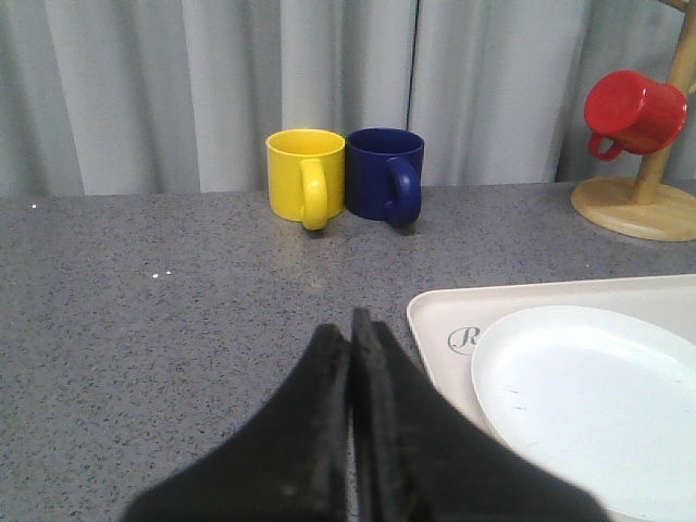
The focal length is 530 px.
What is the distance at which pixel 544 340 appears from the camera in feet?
1.382

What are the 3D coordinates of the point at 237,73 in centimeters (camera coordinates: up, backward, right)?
(18.5, -60.5, -12.6)

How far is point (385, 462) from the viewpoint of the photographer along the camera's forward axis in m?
0.076

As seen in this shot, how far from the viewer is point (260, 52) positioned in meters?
0.613

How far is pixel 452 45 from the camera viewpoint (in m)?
0.604

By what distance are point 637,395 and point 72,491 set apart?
369mm

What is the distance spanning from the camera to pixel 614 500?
30.6cm

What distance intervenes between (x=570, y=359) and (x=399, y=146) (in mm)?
320

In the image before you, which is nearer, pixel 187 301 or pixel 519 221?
pixel 187 301

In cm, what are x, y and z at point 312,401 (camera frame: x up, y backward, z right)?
(-2.6, -8.4, -0.6)

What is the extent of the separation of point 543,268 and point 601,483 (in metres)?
0.240

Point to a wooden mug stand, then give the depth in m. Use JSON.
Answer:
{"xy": [642, 196], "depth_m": 0.621}

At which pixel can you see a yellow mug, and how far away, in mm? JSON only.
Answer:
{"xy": [306, 175], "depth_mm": 549}

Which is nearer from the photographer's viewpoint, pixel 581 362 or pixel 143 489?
pixel 143 489

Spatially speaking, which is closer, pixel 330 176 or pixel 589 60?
pixel 330 176

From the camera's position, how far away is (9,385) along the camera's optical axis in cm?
37.7

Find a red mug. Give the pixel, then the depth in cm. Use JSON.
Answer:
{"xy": [633, 112], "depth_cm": 50.8}

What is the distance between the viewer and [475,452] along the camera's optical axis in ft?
0.224

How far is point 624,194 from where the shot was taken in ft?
2.131

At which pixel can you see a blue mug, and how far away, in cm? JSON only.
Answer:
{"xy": [383, 175], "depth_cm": 57.6}

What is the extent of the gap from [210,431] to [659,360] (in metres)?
0.326
